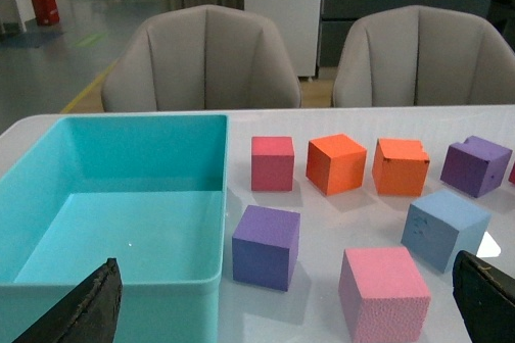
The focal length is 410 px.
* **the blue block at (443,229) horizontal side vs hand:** right
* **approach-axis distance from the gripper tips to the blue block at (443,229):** 0.255 meters
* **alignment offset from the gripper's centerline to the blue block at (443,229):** right: 0.203 meters and down: 0.192 meters
